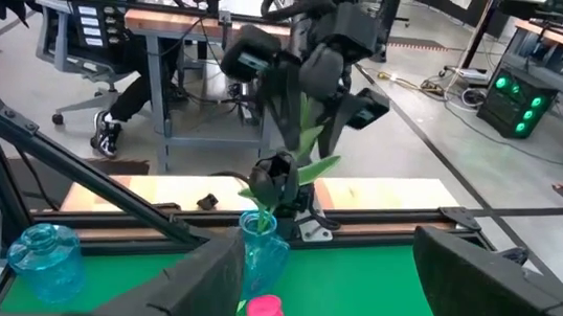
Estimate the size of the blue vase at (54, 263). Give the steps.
Real size ≈ 9.9 cm
Edge pixels: (24, 231), (79, 290)
Apparent size = sqrt((79 - 24)^2 + (290 - 231)^2) = 81 px
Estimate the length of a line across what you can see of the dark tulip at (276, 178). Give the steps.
Real size ≈ 6.1 cm
Edge pixels: (249, 187), (297, 173)
Apparent size = sqrt((297 - 249)^2 + (187 - 173)^2) = 50 px
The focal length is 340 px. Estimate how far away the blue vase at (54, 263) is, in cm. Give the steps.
Depth = focal length * real size / apparent size = 340 * 9.9 / 81 = 41.6 cm
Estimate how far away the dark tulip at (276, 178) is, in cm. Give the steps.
Depth = focal length * real size / apparent size = 340 * 6.1 / 50 = 41.5 cm
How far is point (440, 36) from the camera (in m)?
5.249
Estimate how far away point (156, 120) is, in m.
1.719
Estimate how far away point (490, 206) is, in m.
2.178
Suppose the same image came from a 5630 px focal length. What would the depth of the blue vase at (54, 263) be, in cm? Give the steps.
Depth = focal length * real size / apparent size = 5630 * 9.9 / 81 = 688.1 cm
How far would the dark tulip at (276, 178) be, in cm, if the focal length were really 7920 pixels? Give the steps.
Depth = focal length * real size / apparent size = 7920 * 6.1 / 50 = 966.2 cm
